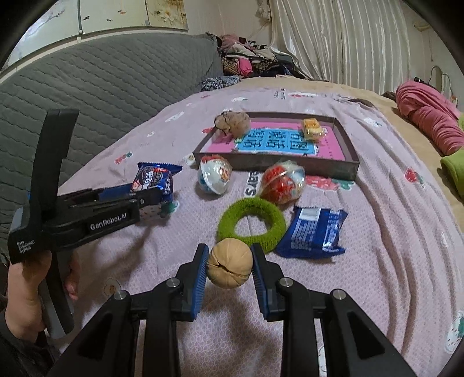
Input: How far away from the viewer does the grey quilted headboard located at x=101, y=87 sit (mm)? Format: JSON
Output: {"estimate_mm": 483}
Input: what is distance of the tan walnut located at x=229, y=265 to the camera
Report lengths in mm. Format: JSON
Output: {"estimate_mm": 97}
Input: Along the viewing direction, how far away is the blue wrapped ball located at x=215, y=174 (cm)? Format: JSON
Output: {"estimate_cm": 24.9}
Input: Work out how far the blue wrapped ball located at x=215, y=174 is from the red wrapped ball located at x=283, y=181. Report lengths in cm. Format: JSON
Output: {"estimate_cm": 9.7}
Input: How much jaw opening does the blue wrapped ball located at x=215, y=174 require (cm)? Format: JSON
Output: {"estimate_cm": 4.9}
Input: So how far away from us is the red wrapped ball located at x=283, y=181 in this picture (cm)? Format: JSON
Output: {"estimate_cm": 20.3}
